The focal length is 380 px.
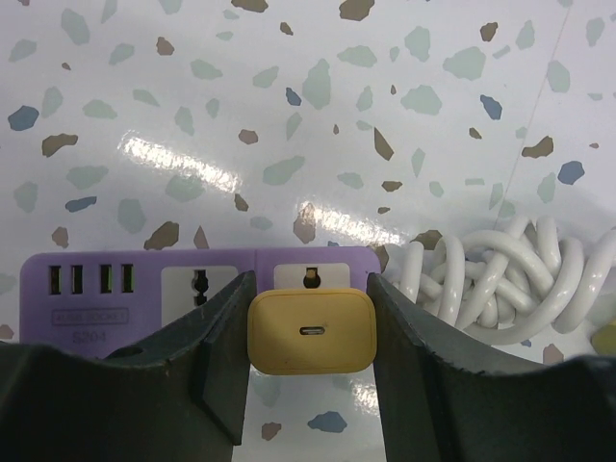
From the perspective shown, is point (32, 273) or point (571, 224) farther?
point (571, 224)

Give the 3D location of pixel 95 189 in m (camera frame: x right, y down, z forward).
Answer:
(-0.114, -0.025, 0.195)

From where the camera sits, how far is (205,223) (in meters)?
0.197

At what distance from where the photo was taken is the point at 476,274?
0.167 m

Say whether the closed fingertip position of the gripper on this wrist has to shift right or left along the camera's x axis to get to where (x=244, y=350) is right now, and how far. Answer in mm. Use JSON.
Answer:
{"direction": "left", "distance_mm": 21}

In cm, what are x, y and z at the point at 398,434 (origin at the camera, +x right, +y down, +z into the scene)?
(2.0, 4.8, 9.2)

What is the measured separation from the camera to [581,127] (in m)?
0.208

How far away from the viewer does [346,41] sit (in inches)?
8.04

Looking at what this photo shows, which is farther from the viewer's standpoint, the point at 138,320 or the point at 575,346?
the point at 575,346

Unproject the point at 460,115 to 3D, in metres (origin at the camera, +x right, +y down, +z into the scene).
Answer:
(0.079, -0.067, 0.206)

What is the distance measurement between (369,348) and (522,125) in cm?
16.1

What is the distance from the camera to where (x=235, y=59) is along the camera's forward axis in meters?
0.201

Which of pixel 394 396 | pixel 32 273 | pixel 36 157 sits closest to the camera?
pixel 394 396

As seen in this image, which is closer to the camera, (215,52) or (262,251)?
(262,251)

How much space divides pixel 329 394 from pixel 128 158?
0.531ft

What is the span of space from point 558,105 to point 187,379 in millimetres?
234

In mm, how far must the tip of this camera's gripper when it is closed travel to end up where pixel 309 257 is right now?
20

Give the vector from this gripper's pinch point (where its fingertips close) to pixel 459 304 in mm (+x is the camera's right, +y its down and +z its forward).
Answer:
(62, 11, 10)

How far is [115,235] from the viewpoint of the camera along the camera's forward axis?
195 mm

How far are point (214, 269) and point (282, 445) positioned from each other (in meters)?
0.102

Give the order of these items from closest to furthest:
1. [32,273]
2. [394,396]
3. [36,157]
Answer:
[394,396], [32,273], [36,157]

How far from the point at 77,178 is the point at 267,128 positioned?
0.102 meters

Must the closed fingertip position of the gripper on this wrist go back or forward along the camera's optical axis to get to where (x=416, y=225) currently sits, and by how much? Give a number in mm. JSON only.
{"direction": "forward", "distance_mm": 53}

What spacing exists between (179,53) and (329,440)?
0.219 meters

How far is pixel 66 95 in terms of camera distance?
0.644ft

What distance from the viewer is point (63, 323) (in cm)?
16.2

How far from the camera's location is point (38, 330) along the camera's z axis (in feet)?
0.527
